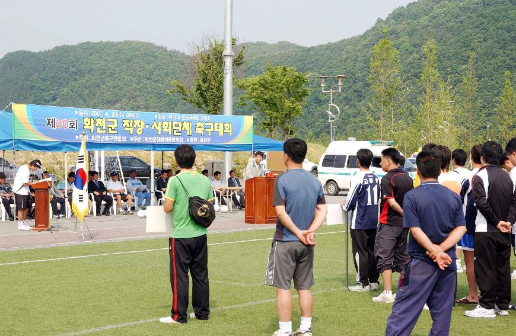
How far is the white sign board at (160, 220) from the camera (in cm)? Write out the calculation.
Opposite edges: (158, 205), (158, 232)
Real span ~ 28.8 cm
Apparent span = 232 - 205 = 27 px
Focal length ~ 700 px
Distance from the camera = focal length * real span / apparent span = 700 * 28.8 / 27 = 746.7 cm
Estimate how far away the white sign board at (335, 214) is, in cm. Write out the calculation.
Opposite edges: (334, 203), (334, 224)
Real span ~ 26.4 cm
Apparent span = 224 - 203 = 21 px
Distance from the camera = focal length * real span / apparent span = 700 * 26.4 / 21 = 880.0 cm
